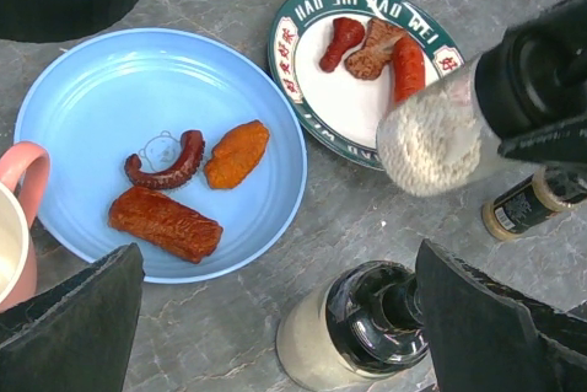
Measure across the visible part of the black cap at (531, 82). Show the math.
Real size ≈ 4.5 cm
Opposite edges: (516, 36), (546, 126)
Size in the image = √((546 − 516)² + (126 − 36)²) = 95 px
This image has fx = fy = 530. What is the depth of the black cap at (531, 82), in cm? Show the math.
Distance from the camera = focal length × real size / size in the image = 530 × 4.5 / 95 = 25.1 cm
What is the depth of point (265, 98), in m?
0.420
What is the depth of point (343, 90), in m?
0.467
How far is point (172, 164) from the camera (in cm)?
38.8
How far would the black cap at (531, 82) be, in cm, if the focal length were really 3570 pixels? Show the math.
Distance from the camera = focal length × real size / size in the image = 3570 × 4.5 / 95 = 169.1 cm
